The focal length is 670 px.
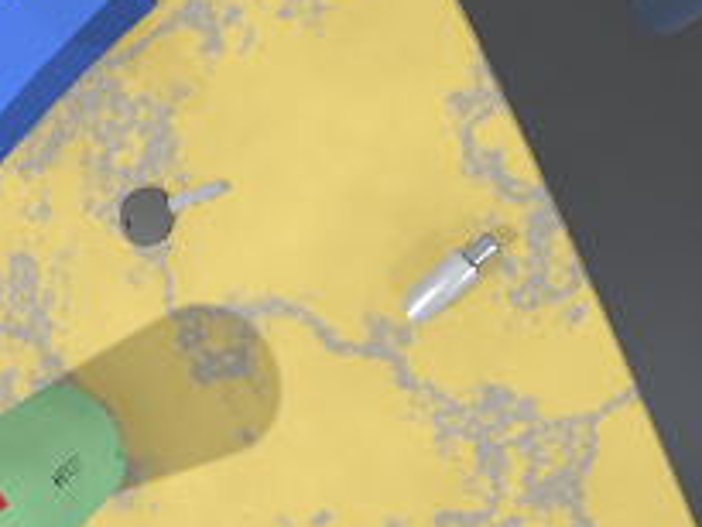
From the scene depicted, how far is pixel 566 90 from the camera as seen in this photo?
1014 millimetres

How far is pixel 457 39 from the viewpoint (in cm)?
27.0

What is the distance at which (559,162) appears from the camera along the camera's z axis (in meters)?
1.031

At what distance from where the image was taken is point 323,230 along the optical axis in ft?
0.955

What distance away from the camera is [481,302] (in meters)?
0.284

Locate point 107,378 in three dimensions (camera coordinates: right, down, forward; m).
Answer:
(-0.124, 0.052, 0.320)

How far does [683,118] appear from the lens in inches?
38.76

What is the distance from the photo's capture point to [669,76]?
980 millimetres

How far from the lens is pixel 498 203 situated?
0.908 ft

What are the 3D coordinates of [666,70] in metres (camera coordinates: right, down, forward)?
(0.494, -0.335, 0.979)
